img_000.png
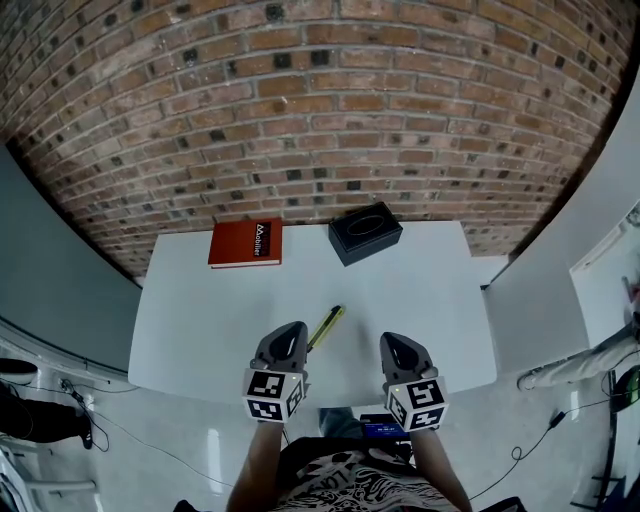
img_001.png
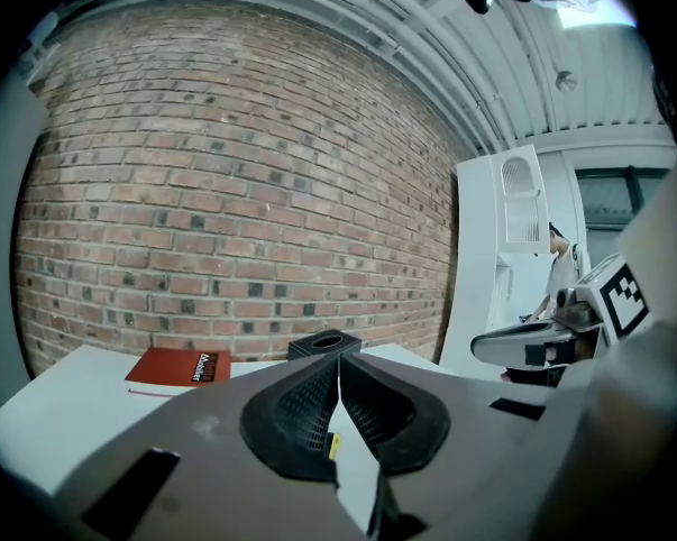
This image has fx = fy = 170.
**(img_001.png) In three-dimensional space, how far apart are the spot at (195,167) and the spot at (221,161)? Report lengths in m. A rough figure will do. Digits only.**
0.08

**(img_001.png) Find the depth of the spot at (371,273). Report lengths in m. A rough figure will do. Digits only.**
0.68

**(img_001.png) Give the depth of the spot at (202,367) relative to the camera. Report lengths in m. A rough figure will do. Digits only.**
0.31

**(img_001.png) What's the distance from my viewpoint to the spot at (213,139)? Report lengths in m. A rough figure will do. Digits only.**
0.35

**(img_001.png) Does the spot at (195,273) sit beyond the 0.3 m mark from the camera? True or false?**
True

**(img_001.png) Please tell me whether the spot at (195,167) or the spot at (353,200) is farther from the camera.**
spot at (353,200)

